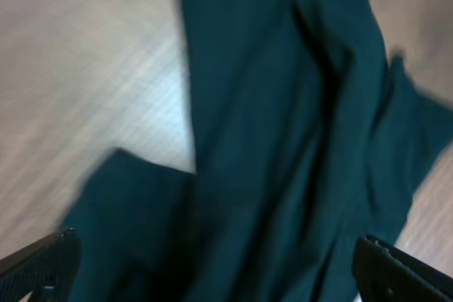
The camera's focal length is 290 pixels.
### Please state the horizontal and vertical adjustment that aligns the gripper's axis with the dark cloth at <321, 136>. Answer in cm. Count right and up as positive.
+9.7, -4.2

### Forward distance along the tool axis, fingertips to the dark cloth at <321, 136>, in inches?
6.9

